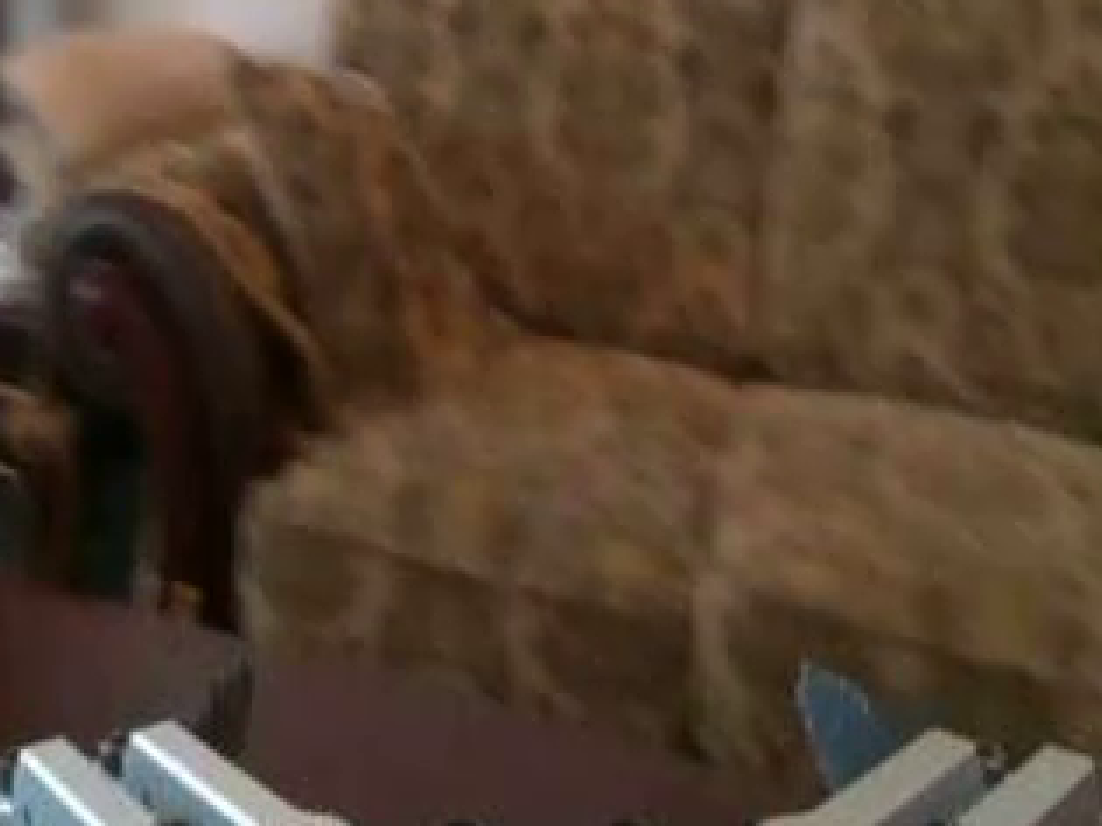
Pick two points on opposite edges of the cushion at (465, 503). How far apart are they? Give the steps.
True size ≈ 48.0 cm
Endpoints: (298, 462), (699, 561)
Size in the image = √((699 − 298)² + (561 − 462)²) = 413 px
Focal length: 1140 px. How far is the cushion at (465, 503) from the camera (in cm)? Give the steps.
Depth = focal length × true size ÷ size in the image = 1140 × 48.0 ÷ 413 = 132.5 cm
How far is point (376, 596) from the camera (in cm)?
128.8
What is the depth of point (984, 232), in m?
1.609
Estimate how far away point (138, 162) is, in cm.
147.4
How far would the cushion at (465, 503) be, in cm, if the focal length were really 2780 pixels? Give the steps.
Depth = focal length × true size ÷ size in the image = 2780 × 48.0 ÷ 413 = 323.1 cm
